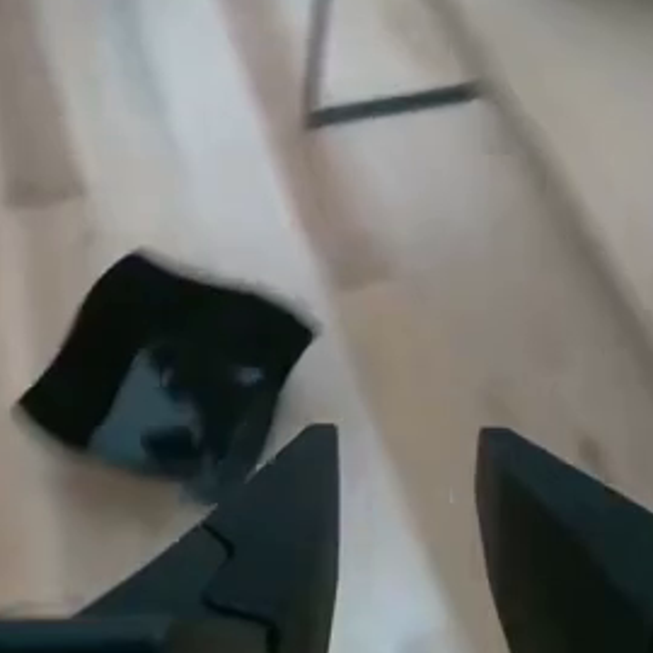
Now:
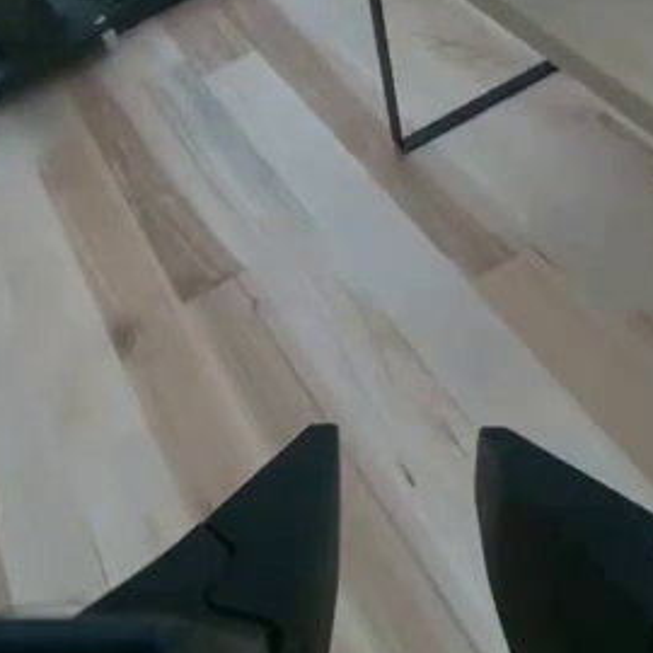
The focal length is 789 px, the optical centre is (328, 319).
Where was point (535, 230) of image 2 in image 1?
[416, 261]
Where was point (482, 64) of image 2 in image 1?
[421, 60]
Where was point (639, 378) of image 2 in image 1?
[462, 459]
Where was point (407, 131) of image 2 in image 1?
[324, 103]
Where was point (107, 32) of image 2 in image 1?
out of view
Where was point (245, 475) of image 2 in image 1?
[0, 430]
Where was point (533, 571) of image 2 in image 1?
on the gripper
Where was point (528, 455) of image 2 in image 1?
on the gripper
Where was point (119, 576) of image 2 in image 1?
out of view
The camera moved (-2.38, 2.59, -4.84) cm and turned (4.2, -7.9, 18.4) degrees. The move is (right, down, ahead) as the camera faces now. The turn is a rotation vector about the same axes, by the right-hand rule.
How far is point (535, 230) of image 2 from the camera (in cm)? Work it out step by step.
Match in image 1: (416, 261)
Lens distortion: small
Corrected for the turn = (416, 261) rotated by (-4.2, 7.9, -18.4) degrees = (512, 274)
Disparity in y = 274 - 230 = 44 px
Pixels from centre = 274 - 319 = -45 px
Depth = (focal length * move down - pixels from centre * move ahead) / disparity = (789 * 2.59 - (-45) * (-4.84)) / 44 = (2043.51 - 217.8) / 44 = 1825.71 / 44 = 41.5 cm
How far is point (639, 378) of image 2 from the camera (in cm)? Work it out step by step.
Match in image 1: (462, 459)
Lens distortion: small
Corrected for the turn = (462, 459) rotated by (-4.2, 7.9, -18.4) degrees = (628, 455)
Disparity in y = 455 - 378 = 77 px
Pixels from centre = 455 - 319 = 136 px
Depth = (focal length * move down - pixels from centre * move ahead) / disparity = (789 * 2.59 - 136 * (-4.84)) / 77 = (2043.51 - (-658.24)) / 77 = 2701.75 / 77 = 35.1 cm
